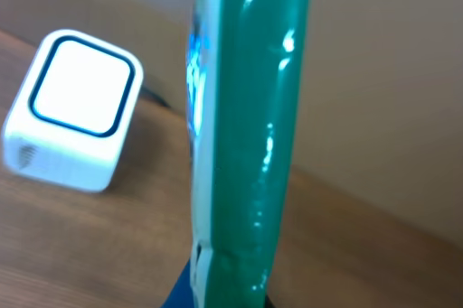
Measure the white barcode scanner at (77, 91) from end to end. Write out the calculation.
Real size ≈ 14.2 cm
Edge pixels: (48, 181), (95, 38)
Size in the image = √((95 − 48)² + (181 − 38)²) = 151 px
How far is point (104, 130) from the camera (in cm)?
25.9
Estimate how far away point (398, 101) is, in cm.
33.7
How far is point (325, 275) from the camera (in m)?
0.38
